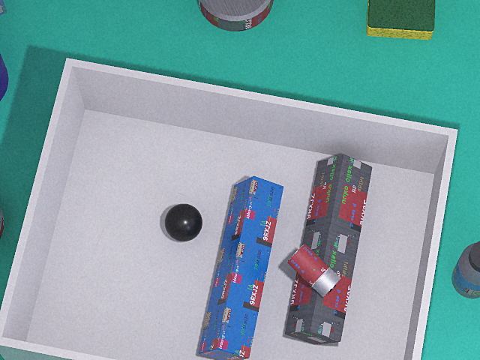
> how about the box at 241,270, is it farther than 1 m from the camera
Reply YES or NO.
YES.
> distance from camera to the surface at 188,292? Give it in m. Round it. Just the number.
1.5
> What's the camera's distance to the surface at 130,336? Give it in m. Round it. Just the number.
1.5
